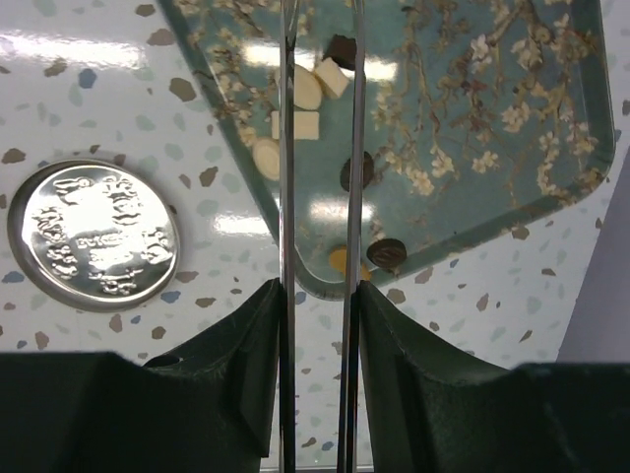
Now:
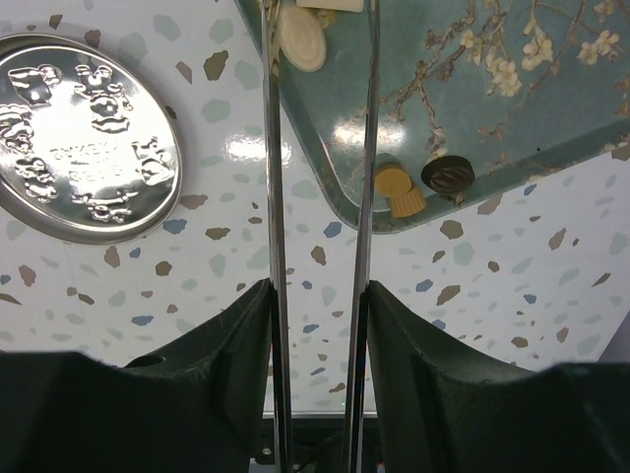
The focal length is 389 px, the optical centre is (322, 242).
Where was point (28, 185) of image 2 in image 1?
[54, 265]
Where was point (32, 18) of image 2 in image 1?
[78, 147]
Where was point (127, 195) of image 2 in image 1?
[133, 272]
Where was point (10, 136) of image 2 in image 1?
[47, 228]
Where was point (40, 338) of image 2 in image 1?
hidden
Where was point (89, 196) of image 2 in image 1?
[102, 273]
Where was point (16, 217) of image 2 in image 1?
[42, 290]
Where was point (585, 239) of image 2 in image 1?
[505, 302]
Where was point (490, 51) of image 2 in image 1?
[408, 165]
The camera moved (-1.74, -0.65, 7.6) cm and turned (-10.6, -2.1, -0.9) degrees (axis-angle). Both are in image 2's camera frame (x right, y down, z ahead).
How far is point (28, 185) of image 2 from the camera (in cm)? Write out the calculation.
Match in image 1: (54, 265)
Lens distortion: small
Corrected for the turn = (54, 265) rotated by (10.6, 2.1, 0.9) degrees = (73, 189)
Disparity in x = 73 - 28 = 45 px
Pixels from centre = 73 - 322 = -249 px
Depth = (focal length * move right - pixels from centre * move ahead) / disparity = (389 * (-1.74) - (-249) * 7.6) / 45 = (-676.86 - (-1892.4)) / 45 = 1215.54 / 45 = 27.0 cm
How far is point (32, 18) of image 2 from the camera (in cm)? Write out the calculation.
Match in image 1: (78, 147)
Lens distortion: small
Corrected for the turn = (78, 147) rotated by (10.6, 2.1, 0.9) degrees = (84, 65)
Disparity in x = 84 - 32 = 52 px
Pixels from centre = 84 - 322 = -238 px
Depth = (focal length * move right - pixels from centre * move ahead) / disparity = (389 * (-1.74) - (-238) * 7.6) / 52 = (-676.86 - (-1808.8)) / 52 = 1131.94 / 52 = 21.8 cm
